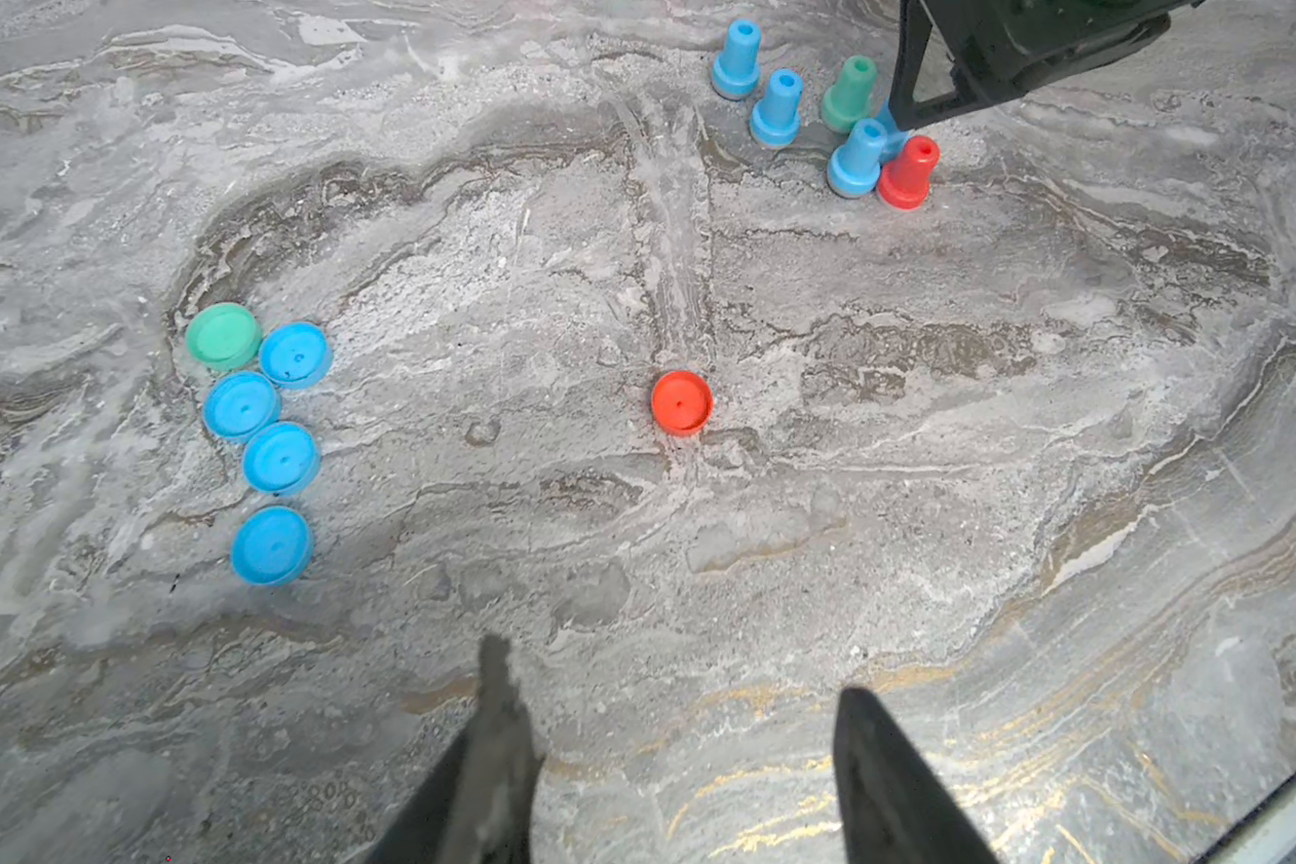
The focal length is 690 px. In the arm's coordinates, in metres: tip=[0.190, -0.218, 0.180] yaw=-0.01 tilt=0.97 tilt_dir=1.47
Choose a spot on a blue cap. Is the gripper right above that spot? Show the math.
Blue cap: pixel (276, 538)
Where the gripper would land: (618, 733)
Error right in the image ≈ -0.129 m
Error up in the image ≈ 0.060 m
Image right, in the arm's axes = (cos(yaw), sin(yaw)) = (cos(-0.01), sin(-0.01)) = (1.000, -0.010)
Image up, in the arm's axes = (-sin(yaw), cos(yaw)) = (0.010, 1.000)
Move = error right × image right + error up × image up = -0.129 × (1.000, -0.010) + 0.060 × (0.010, 1.000) = (-0.128, 0.061) m
Goal = tip + move = (0.190, -0.218) + (-0.128, 0.061) = (0.062, -0.157) m
Distance to move = √((-0.128)² + 0.061²) = 0.142 m
Lined up (within 0.02 m)? 0.142 ≥ 0.02, so no
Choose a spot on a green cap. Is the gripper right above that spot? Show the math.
Green cap: pixel (844, 106)
Where the gripper would land: (618, 733)
Error right in the image ≈ 0.105 m
Error up in the image ≈ 0.272 m
Image right, in the arm's axes = (cos(yaw), sin(yaw)) = (cos(-0.01), sin(-0.01)) = (1.000, -0.010)
Image up, in the arm's axes = (-sin(yaw), cos(yaw)) = (0.010, 1.000)
Move = error right × image right + error up × image up = 0.105 × (1.000, -0.010) + 0.272 × (0.010, 1.000) = (0.108, 0.271) m
Goal = tip + move = (0.190, -0.218) + (0.108, 0.271) = (0.298, 0.053) m
Distance to move = √(0.108² + 0.271²) = 0.292 m
Lined up (within 0.02 m)? 0.292 ≥ 0.02, so no
